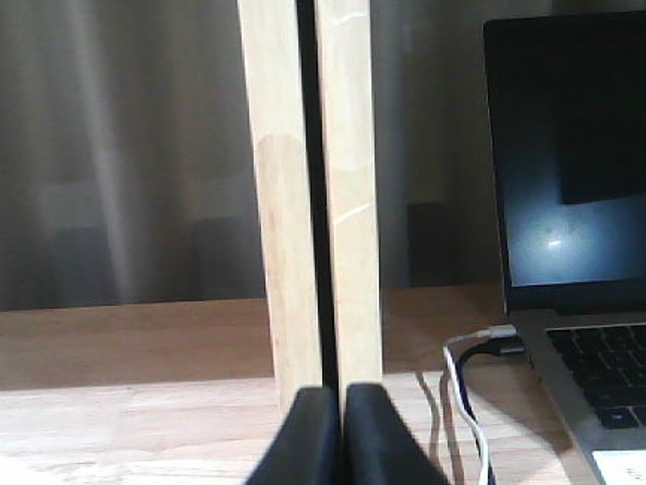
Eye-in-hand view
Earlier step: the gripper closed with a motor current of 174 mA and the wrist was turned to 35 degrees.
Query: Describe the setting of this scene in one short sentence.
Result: The things are on a light wooden table in front of a grey curtain.
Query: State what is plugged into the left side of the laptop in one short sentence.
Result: A white cable and a black cable are plugged into the laptop's left side.
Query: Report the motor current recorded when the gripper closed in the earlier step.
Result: 174 mA
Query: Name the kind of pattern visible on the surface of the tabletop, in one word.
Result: Woodgrain
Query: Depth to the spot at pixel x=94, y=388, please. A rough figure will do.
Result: Roughly 46 cm.
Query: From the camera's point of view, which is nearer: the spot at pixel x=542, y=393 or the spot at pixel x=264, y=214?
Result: The spot at pixel x=264, y=214.
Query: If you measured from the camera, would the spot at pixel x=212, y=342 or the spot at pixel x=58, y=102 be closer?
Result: The spot at pixel x=212, y=342.
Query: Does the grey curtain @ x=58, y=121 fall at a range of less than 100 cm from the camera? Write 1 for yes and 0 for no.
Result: 1
